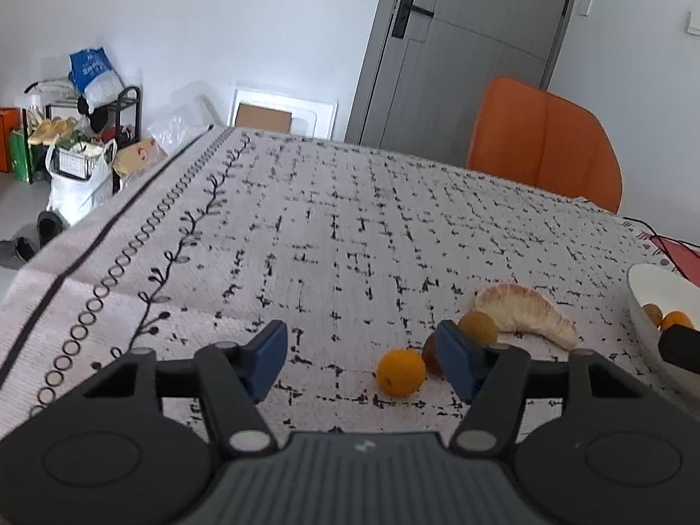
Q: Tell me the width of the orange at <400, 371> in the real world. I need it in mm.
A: ~25 mm.
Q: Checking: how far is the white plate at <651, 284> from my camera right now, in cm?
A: ~32.3 cm.
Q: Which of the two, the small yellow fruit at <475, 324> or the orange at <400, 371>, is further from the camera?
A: The small yellow fruit.
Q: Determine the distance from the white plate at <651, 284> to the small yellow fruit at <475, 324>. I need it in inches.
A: ~10.1 in.
